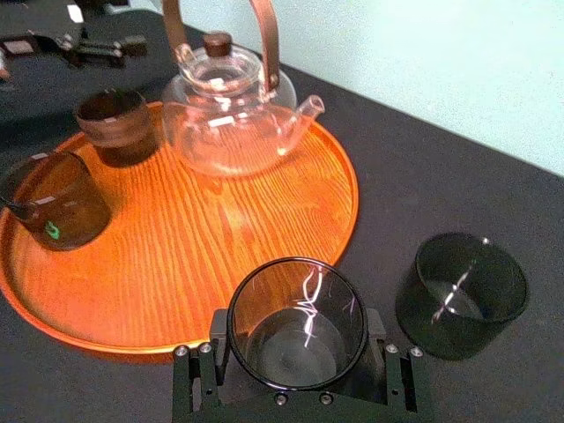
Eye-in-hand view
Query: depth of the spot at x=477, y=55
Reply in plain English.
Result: Depth: 36.0 centimetres.
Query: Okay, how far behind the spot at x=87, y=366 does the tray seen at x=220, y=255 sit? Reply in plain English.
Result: Something like 5.7 centimetres.
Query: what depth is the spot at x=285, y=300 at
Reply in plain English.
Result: Estimated at 20.0 centimetres.
